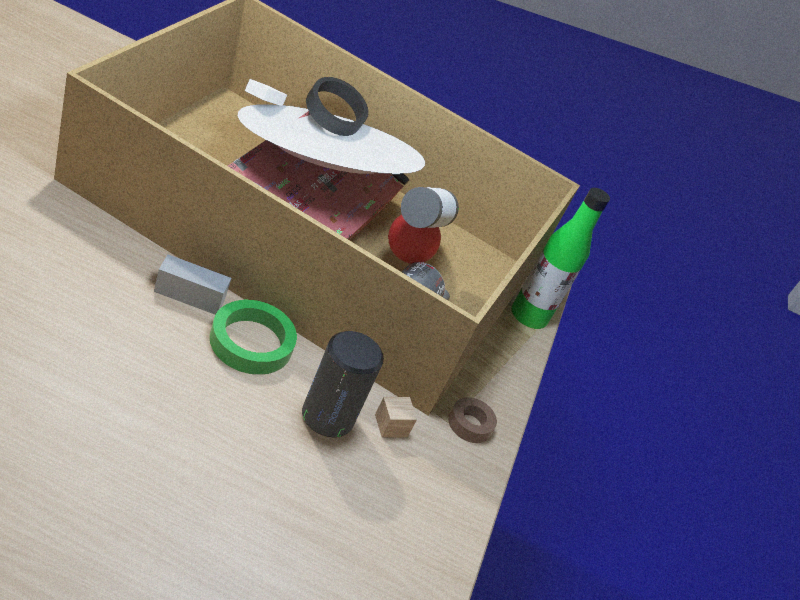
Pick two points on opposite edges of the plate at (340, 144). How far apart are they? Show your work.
Physical span ≈ 25.8 cm
Endpoints: (239, 117), (422, 166)
Span in the image = √((422 − 239)² + (166 − 117)²) = 189 px
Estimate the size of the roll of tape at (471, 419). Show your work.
Physical span ≈ 5.8 cm
Endpoints: (452, 410), (493, 430)
Span in the image = √((493 − 452)² + (430 − 410)²) = 46 px
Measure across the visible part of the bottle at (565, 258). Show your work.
Physical span ≈ 5.8 cm
Endpoints: (545, 246), (581, 268)
Span in the image = √((581 − 545)² + (268 − 246)²) = 42 px
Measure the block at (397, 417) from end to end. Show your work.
Physical span ≈ 5.1 cm
Endpoints: (375, 417), (415, 417)
Span in the image = 415 − 375 = 40 px
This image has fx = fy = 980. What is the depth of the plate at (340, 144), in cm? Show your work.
Depth = focal length × physical span ÷ span in the image = 980 × 25.8 ÷ 189 = 133.8 cm
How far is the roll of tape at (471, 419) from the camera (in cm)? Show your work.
Depth = focal length × physical span ÷ span in the image = 980 × 5.8 ÷ 46 = 123.6 cm
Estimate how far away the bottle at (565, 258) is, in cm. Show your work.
Depth = focal length × physical span ÷ span in the image = 980 × 5.8 ÷ 42 = 135.3 cm
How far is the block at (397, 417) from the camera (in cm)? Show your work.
Depth = focal length × physical span ÷ span in the image = 980 × 5.1 ÷ 40 = 125.0 cm
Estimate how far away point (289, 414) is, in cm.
116.8
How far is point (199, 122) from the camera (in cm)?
152.8
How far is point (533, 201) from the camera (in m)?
1.474
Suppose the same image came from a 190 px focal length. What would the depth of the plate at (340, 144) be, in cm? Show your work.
Depth = focal length × physical span ÷ span in the image = 190 × 25.8 ÷ 189 = 25.9 cm
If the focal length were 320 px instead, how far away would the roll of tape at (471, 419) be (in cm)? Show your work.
Depth = focal length × physical span ÷ span in the image = 320 × 5.8 ÷ 46 = 40.3 cm
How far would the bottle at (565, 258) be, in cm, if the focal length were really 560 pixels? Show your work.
Depth = focal length × physical span ÷ span in the image = 560 × 5.8 ÷ 42 = 77.3 cm
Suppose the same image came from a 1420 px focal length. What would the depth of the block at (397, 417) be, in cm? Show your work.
Depth = focal length × physical span ÷ span in the image = 1420 × 5.1 ÷ 40 = 181.0 cm
